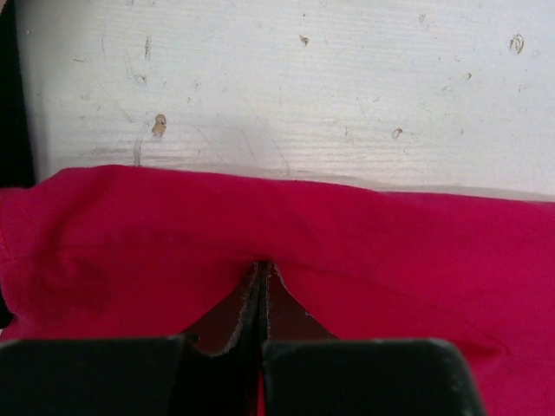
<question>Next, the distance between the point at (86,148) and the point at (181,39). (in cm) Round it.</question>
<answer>6 centimetres.</answer>
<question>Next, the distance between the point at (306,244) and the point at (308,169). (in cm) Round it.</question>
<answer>3 centimetres.</answer>
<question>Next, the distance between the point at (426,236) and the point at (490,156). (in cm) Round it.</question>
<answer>5 centimetres.</answer>
